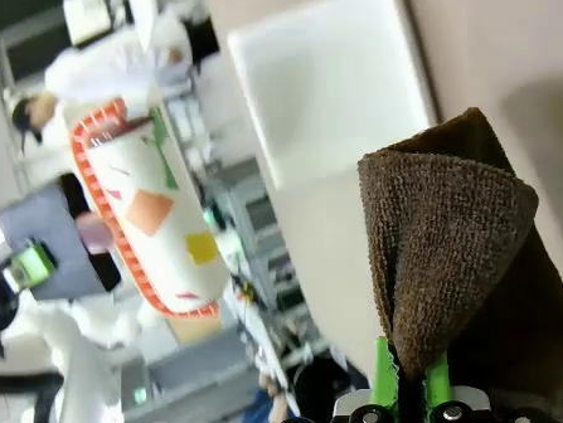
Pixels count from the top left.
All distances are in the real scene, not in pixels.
the spot at pixel (28, 58)–the spot at pixel (277, 202) distance ... 6.00 m
depth to the spot at pixel (387, 285) ... 0.13 m
the spot at pixel (296, 384) depth estimate ... 2.14 m
the spot at pixel (19, 57) depth from viewpoint ... 5.18 m
camera range gap the spot at pixel (28, 58) over the spot at pixel (67, 71) ... 3.45 m
less depth (the spot at pixel (277, 202) vs the spot at pixel (213, 295)) ... the spot at pixel (213, 295)
